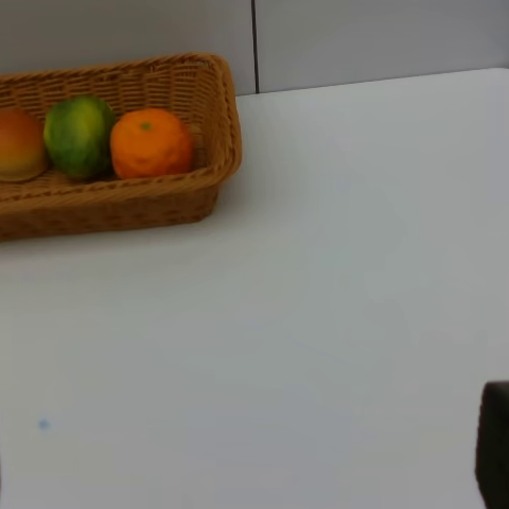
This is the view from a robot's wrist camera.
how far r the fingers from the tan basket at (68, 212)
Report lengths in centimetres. 41.4
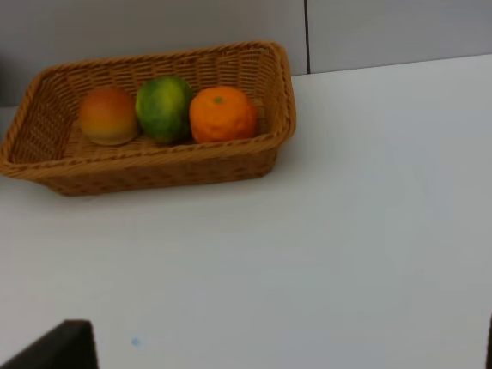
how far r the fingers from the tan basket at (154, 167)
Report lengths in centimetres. 40.8
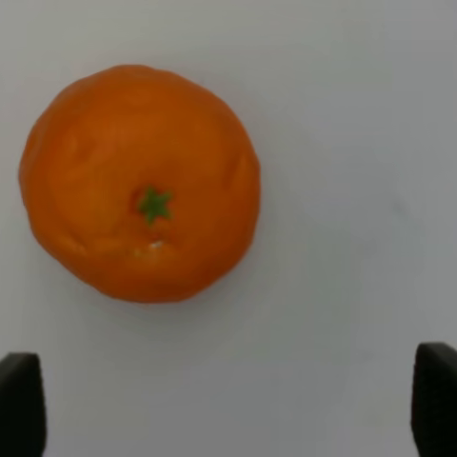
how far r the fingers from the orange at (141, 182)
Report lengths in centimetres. 5.8
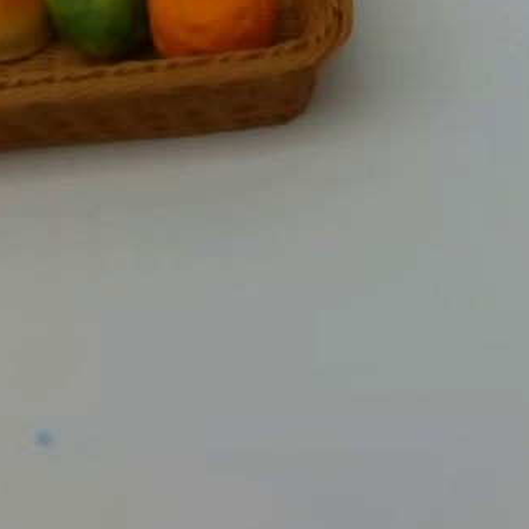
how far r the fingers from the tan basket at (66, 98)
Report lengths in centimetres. 38.8
